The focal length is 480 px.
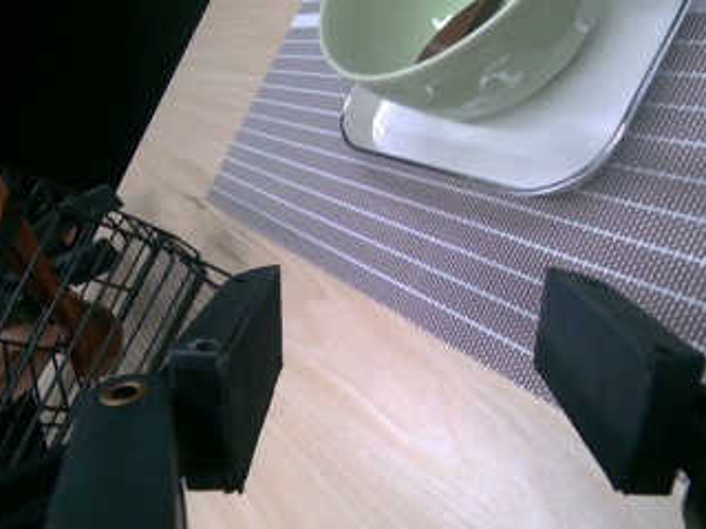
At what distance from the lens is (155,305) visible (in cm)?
38.6

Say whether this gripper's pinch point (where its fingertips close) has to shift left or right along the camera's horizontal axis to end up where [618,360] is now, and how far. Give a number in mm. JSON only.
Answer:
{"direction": "right", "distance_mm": 30}

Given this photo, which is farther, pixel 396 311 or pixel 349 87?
pixel 349 87

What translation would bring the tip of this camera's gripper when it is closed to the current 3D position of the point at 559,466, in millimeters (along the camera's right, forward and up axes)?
(57, 45, -61)

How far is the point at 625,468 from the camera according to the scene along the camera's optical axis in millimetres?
72

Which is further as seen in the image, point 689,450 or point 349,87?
point 349,87

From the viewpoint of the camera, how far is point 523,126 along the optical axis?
20.3 cm

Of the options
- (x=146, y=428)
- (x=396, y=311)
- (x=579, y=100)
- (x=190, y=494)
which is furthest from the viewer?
(x=190, y=494)

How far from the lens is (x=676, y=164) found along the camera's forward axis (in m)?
0.162

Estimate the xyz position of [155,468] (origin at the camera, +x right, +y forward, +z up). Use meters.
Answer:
(-0.022, 0.054, -0.023)

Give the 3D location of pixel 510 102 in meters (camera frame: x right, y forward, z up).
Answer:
(0.064, 0.191, 0.065)

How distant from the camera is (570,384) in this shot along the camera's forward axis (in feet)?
0.292

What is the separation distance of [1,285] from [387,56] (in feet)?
1.023

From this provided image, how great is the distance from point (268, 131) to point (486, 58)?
0.223m

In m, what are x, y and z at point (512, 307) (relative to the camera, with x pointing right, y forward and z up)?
(0.062, 0.185, -0.017)

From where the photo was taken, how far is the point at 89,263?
13.83 inches

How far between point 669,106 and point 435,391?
0.138m

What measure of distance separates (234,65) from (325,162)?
0.198 m

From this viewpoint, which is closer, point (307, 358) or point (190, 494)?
point (307, 358)

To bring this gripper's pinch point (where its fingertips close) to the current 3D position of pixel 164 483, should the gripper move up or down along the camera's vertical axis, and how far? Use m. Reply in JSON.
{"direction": "down", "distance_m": 0.017}

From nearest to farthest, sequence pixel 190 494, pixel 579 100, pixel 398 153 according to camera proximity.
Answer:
pixel 579 100
pixel 398 153
pixel 190 494

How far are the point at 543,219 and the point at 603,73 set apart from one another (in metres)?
0.063

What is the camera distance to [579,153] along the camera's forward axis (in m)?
0.183

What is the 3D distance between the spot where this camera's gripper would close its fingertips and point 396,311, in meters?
0.112

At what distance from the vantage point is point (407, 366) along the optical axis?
210 mm

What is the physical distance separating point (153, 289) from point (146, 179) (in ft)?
0.476

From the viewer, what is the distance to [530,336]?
0.581 ft
